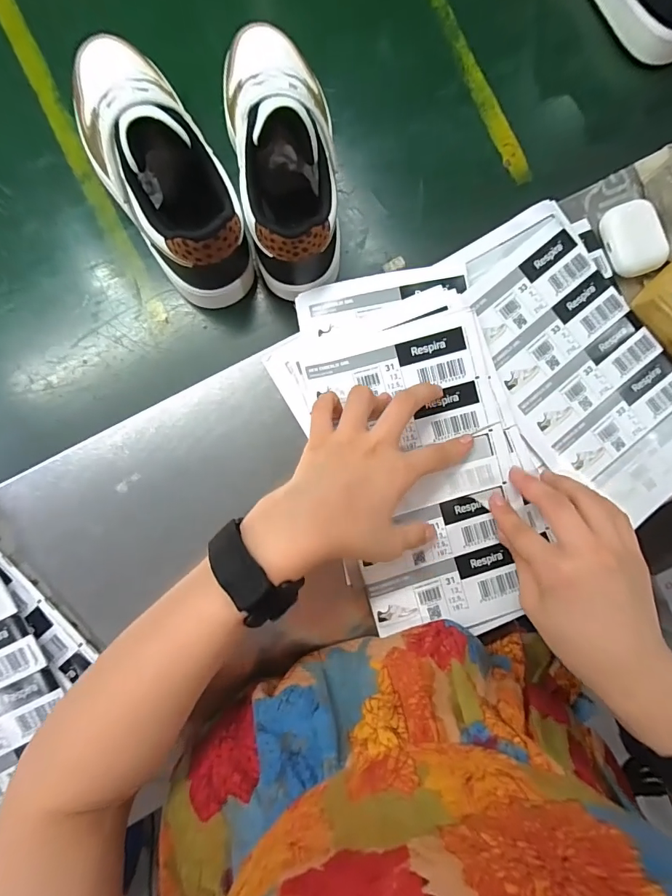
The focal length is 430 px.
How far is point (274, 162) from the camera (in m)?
0.277
